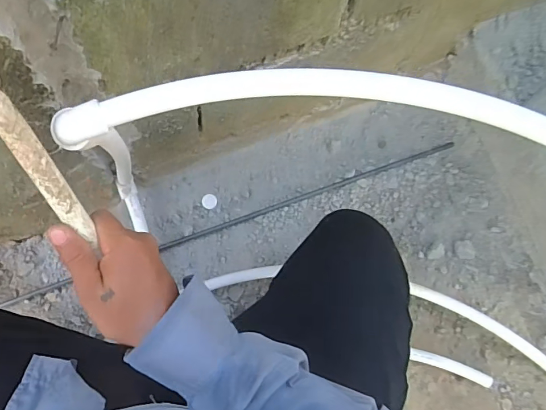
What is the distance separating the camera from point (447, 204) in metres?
0.895

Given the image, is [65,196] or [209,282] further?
[209,282]

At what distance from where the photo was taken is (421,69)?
35.10 inches

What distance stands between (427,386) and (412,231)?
0.280 m

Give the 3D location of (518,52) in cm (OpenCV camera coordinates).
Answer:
(38.8, -24.7, 77.5)

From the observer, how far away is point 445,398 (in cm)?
83.8

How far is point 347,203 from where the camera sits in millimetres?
906

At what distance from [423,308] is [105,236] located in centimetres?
69.5

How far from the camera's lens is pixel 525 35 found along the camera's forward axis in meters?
0.784

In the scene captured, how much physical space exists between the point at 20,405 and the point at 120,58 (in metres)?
0.444

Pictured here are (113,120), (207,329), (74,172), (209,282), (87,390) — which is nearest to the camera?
(113,120)

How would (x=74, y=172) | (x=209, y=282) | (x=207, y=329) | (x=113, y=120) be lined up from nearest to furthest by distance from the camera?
(x=113, y=120)
(x=207, y=329)
(x=74, y=172)
(x=209, y=282)

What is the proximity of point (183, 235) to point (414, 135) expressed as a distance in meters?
0.500

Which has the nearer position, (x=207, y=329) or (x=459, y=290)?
(x=207, y=329)

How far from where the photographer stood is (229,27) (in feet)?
1.745

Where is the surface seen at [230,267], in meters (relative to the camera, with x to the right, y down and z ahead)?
(-0.089, 0.123, 0.864)

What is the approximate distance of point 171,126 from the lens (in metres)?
0.687

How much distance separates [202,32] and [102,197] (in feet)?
1.373

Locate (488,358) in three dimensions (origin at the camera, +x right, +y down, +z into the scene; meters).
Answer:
(0.377, 0.274, 0.855)

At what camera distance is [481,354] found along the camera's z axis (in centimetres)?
85.7

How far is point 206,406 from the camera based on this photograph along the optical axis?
36.7 cm

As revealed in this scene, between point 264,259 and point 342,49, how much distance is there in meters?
0.412
